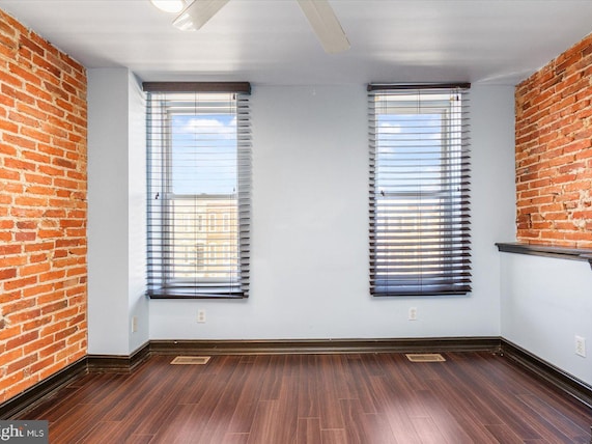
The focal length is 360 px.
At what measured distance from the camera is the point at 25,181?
232 centimetres

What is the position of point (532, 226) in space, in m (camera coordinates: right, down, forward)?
(1.99, 0.04, 2.93)

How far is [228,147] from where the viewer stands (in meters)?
3.18

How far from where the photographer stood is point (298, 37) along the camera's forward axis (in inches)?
93.8

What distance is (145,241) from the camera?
125 inches

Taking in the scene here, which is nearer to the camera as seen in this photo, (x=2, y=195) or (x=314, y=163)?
(x=2, y=195)

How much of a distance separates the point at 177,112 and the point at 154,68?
0.41m

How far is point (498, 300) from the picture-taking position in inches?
124

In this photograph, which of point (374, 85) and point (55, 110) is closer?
point (55, 110)

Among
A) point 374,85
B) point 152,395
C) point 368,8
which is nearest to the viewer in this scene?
point 368,8

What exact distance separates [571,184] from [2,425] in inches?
154

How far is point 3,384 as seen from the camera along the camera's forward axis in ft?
7.02

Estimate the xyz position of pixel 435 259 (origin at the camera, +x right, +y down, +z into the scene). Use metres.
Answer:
(1.25, 0.34, 3.14)

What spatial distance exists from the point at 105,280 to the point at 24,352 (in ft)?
2.36

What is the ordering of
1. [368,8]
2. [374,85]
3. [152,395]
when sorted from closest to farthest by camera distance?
1. [368,8]
2. [152,395]
3. [374,85]

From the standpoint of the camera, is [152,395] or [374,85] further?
[374,85]

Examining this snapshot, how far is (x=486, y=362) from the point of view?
2.89 metres

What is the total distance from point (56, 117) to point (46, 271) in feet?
3.56

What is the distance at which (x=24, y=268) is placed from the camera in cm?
231

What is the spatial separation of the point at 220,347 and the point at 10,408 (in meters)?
1.43

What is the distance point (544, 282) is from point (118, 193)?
3349 mm

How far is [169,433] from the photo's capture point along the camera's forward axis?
6.60ft

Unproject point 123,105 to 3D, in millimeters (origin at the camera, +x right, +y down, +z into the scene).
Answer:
(-1379, -938, 2916)
